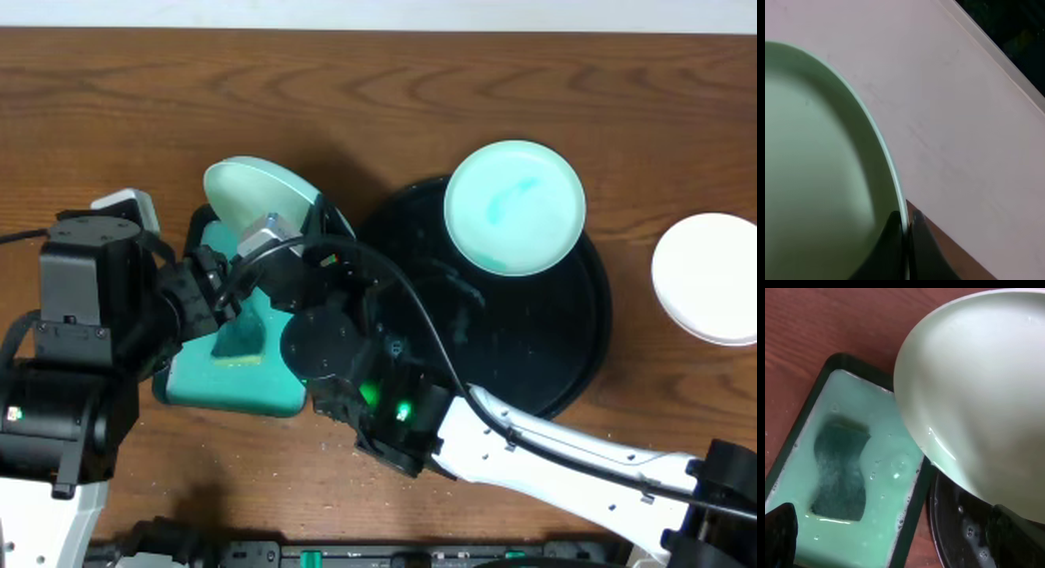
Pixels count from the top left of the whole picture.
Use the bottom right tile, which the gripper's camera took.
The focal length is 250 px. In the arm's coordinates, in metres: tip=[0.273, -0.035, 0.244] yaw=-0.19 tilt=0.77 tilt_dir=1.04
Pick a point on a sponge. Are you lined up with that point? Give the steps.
Sponge: pixel (837, 471)
Spot straight below the gripper: (832, 501)
Offset right in the image ≈ 0.003 m
Offset up in the image ≈ 0.037 m
Image right, in the arm's axes = (cos(yaw), sin(yaw)) = (cos(-0.19), sin(-0.19)) = (0.982, -0.189)
Image up, in the arm's axes = (-sin(yaw), cos(yaw)) = (0.189, 0.982)
Move = offset right · image right + offset up · image up = 0.003 · (0.982, -0.189) + 0.037 · (0.189, 0.982) = (0.010, 0.036) m
New position = tip + move = (0.273, -0.035) + (0.010, 0.036) = (0.283, 0.001) m
Length of the move = √(0.010² + 0.036²) = 0.037 m
Lined up (within 0.02 m)? 0.037 ≥ 0.02, so no
